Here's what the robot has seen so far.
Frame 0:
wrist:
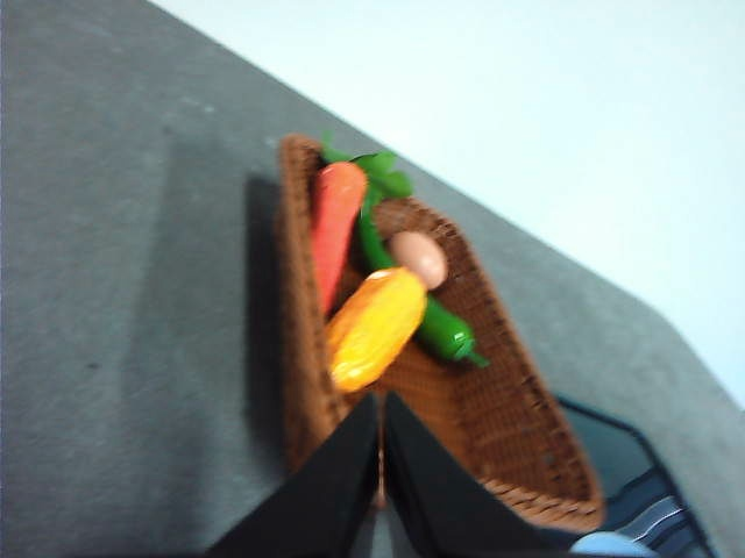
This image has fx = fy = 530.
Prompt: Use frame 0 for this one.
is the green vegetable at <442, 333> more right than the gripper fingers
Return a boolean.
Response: true

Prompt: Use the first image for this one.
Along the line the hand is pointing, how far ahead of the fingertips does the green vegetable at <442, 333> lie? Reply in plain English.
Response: Measured along the approach axis, the fingertips are short of the green vegetable at <442, 333> by 240 millimetres.

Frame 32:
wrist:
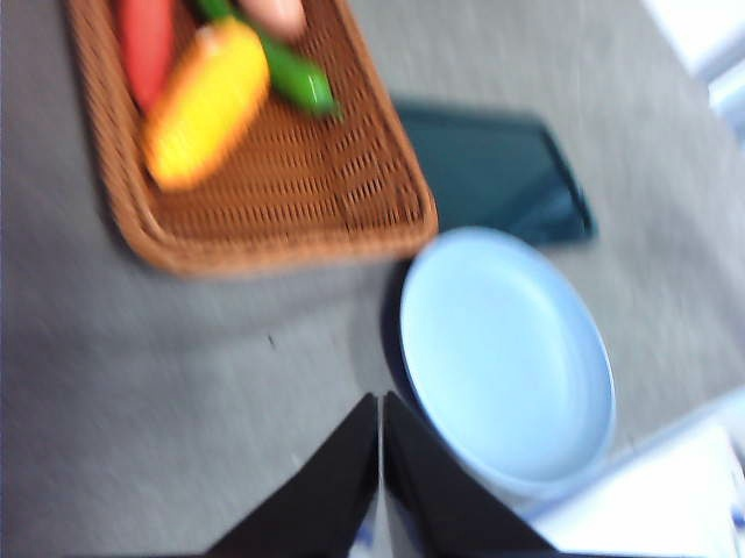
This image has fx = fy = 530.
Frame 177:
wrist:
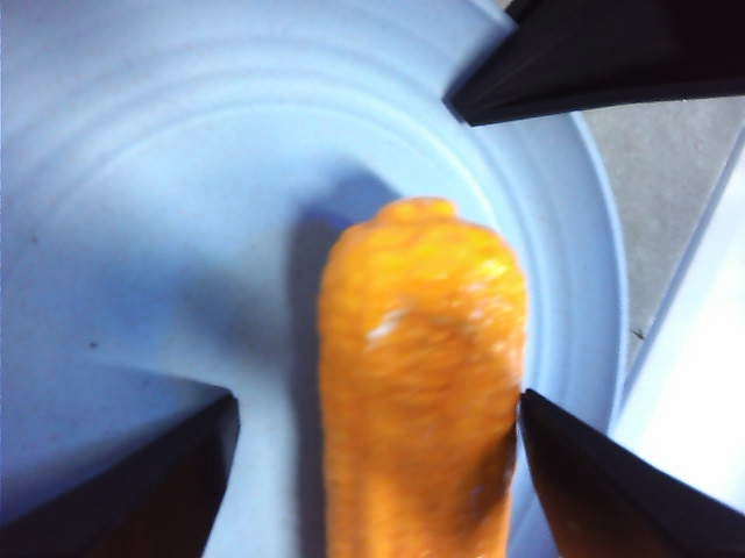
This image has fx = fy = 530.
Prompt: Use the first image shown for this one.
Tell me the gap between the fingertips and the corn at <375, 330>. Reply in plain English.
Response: The corn at <375, 330> sits 172 millimetres from the gripper's fingertips.

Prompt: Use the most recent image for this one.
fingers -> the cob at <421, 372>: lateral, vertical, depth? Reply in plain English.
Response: To touch the cob at <421, 372>, the robot must shift its gripper 7 millimetres right, 15 millimetres up and 10 millimetres back.

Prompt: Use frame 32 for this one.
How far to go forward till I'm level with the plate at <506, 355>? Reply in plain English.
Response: The forward distance from the fingertips along the approach axis to the plate at <506, 355> is 269 millimetres.

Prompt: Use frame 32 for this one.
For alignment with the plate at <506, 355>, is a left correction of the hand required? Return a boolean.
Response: false

